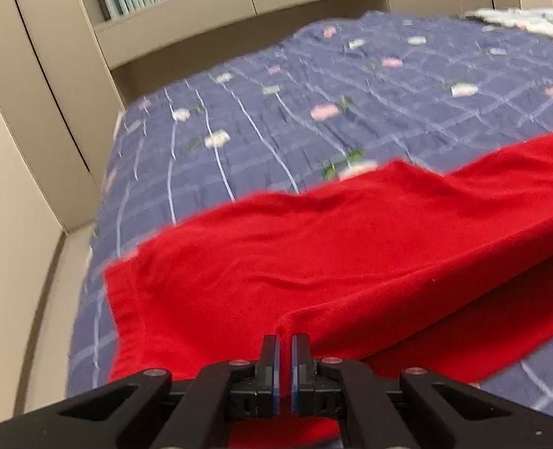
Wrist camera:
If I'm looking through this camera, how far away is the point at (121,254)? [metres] Depth: 0.371 m.
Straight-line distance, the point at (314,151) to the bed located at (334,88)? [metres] My estimate is 0.258 m.
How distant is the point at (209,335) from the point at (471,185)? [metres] Roughly 0.217 m in a straight line.
